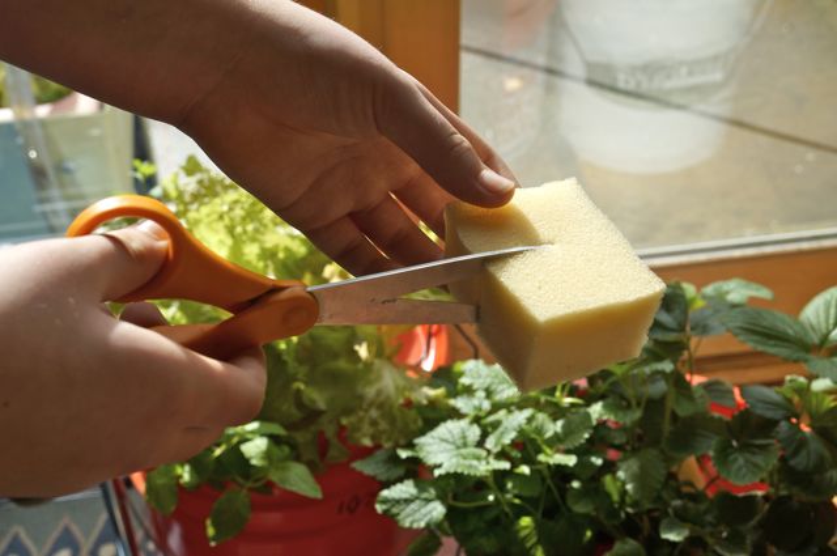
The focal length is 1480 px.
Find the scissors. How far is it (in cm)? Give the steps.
Location: (279, 297)
Endpoints: (67, 234), (475, 313)
Span in the image = sqrt((475 - 67)**2 + (313 - 234)**2) = 416 px
Actual span ~ 18.1 cm
Depth = focal length * actual span / span in the image = 1480 * 18.1 / 416 = 64.4 cm
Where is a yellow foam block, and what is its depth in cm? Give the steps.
Location: (555, 284)
Endpoints: (463, 203), (623, 360)
Span in the image = sqrt((623 - 463)**2 + (360 - 203)**2) = 224 px
Actual span ~ 10.2 cm
Depth = focal length * actual span / span in the image = 1480 * 10.2 / 224 = 67.4 cm
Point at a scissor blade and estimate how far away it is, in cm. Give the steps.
Location: (398, 285)
Endpoints: (319, 309), (534, 246)
Span in the image = sqrt((534 - 319)**2 + (309 - 246)**2) = 224 px
Actual span ~ 10.0 cm
Depth = focal length * actual span / span in the image = 1480 * 10.0 / 224 = 66.1 cm
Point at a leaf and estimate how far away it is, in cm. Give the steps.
Location: (769, 332)
Endpoints: (723, 314), (810, 348)
Span in the image = sqrt((810 - 723)**2 + (348 - 314)**2) = 93 px
Actual span ~ 4.8 cm
Depth = focal length * actual span / span in the image = 1480 * 4.8 / 93 = 76.4 cm
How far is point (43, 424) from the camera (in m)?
0.56
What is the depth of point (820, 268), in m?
1.04
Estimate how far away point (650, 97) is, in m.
1.07
